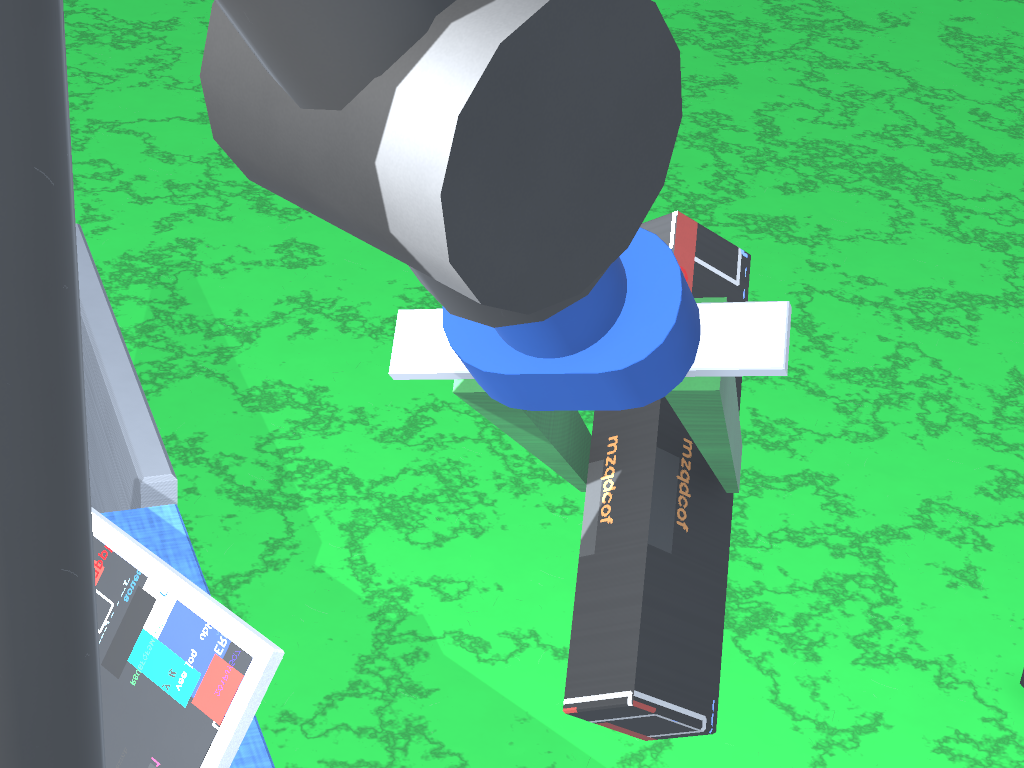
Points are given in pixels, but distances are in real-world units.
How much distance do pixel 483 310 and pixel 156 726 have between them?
0.438 meters

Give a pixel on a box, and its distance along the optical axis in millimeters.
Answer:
(655,546), 672 millimeters

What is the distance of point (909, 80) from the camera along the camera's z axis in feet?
13.874

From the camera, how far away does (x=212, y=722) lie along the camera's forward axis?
86.6 cm

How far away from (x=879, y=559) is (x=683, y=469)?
1898 millimetres

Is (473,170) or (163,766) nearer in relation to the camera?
(473,170)

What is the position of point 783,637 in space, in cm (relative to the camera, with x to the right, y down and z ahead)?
(34.0, 31.7, 235.9)

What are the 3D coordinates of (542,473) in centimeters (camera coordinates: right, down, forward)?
(4.3, 12.6, 265.3)

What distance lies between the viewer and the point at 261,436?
2.680m

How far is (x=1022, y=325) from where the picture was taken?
3.185 meters

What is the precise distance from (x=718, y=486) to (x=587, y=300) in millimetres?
177

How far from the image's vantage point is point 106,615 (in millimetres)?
919

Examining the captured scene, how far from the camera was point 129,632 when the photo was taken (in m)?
0.908

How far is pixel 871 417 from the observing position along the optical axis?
2867 mm

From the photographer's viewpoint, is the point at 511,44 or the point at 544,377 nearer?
the point at 511,44

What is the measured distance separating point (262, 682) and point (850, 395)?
216.4cm

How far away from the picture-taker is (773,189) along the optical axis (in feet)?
11.867
